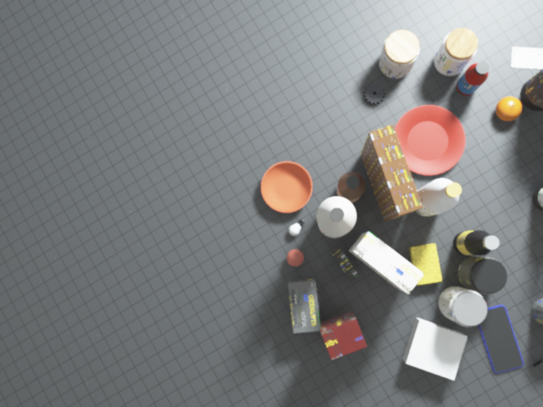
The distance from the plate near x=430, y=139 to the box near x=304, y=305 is 0.55 meters.
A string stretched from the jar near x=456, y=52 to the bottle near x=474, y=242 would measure 0.46 meters.
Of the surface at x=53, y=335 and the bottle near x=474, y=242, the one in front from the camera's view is the bottle near x=474, y=242.
